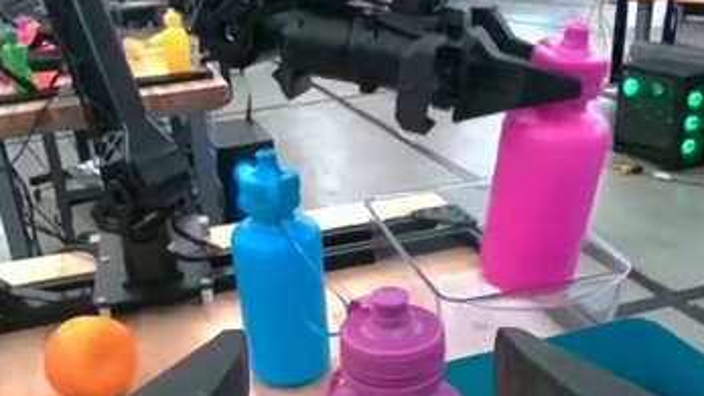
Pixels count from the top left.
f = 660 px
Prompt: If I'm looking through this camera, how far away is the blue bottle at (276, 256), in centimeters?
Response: The camera is 50.4 centimeters from the blue bottle at (276, 256).

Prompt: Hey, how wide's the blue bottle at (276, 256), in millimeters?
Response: About 69 millimeters across.

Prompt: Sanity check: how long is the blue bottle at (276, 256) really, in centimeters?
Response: I'd put the blue bottle at (276, 256) at 19.7 centimeters.

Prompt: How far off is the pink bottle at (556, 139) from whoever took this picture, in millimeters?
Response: Maybe 439 millimeters.

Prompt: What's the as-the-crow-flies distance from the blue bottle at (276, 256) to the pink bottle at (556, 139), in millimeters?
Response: ~217 millimeters

